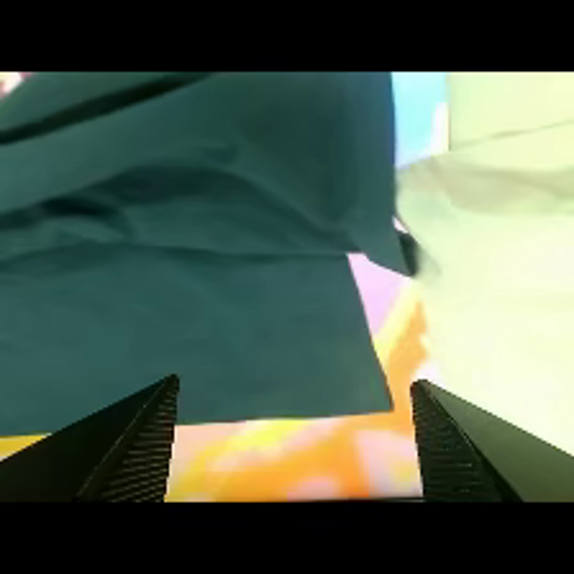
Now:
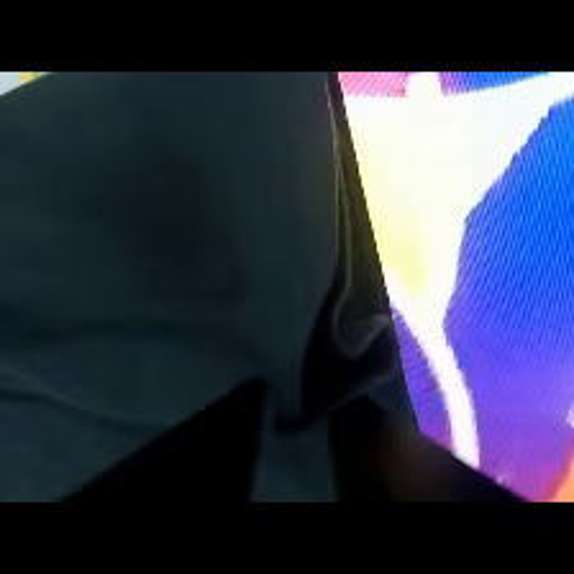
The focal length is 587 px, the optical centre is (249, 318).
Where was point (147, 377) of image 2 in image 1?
out of view
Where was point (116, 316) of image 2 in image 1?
out of view
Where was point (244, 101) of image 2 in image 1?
out of view
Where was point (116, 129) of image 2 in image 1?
out of view
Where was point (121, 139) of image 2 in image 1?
out of view
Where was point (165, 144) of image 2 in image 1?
out of view
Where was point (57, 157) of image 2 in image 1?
out of view
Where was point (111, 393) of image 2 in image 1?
out of view
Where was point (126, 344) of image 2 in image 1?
out of view
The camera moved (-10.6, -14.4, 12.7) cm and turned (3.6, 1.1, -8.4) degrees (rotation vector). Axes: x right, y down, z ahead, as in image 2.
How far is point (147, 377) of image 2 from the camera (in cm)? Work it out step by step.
Match in image 1: out of view, so can't triangulate
Depth: about 22.1 cm
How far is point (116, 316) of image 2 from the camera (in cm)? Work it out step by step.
Match in image 1: out of view, so can't triangulate
Depth: about 22.0 cm
